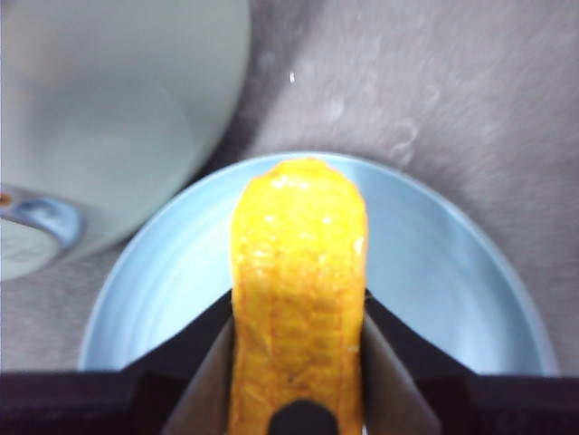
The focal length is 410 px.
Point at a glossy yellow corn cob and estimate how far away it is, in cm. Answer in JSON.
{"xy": [298, 226], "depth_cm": 9.7}
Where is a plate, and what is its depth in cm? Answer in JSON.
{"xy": [435, 271], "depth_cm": 17.7}
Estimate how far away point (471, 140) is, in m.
0.194
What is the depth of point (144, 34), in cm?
15.2
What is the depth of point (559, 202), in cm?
17.5
